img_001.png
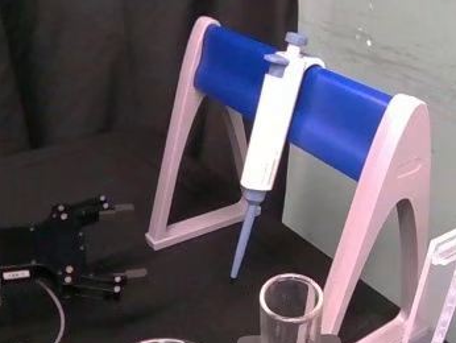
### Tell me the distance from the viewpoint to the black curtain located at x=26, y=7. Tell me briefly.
Close to 31.5in.

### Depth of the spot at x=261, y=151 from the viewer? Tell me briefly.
About 18.0in from the camera.

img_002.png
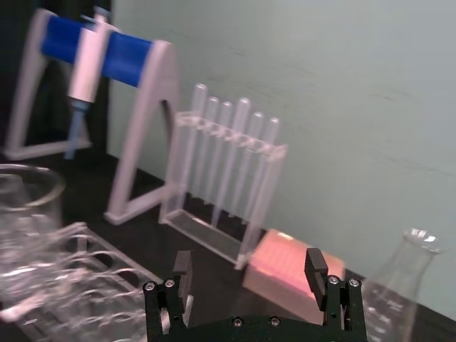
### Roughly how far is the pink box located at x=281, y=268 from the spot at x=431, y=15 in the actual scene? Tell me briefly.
Straight line: 23.1in.

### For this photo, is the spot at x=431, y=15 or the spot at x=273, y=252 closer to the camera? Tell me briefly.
The spot at x=273, y=252.

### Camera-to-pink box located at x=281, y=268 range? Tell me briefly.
Roughly 14.2in from the viewpoint.

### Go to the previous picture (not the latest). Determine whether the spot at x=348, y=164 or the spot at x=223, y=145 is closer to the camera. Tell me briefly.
the spot at x=348, y=164

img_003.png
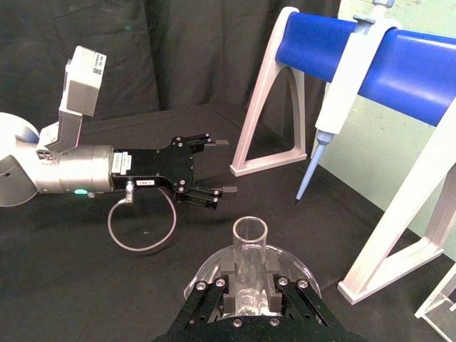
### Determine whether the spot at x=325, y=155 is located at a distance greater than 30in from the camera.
Yes.

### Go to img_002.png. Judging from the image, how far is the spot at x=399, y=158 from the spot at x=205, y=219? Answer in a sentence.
That's roughly 18.8in.

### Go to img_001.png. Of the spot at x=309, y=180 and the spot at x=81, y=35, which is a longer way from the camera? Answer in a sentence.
The spot at x=309, y=180 is farther.

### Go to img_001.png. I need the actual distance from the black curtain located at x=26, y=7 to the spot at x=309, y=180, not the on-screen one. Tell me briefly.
roughly 24.5in

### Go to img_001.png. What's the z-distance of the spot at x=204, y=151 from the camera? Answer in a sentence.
It's about 41.5in away.

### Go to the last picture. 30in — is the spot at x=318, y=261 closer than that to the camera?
Yes.

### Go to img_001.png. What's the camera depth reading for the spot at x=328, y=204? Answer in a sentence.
I'd estimate 42.2in.

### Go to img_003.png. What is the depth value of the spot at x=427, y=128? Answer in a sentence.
I'd say 25.4in.

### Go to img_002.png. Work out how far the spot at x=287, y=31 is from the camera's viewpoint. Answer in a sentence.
Its depth is about 27.1in.

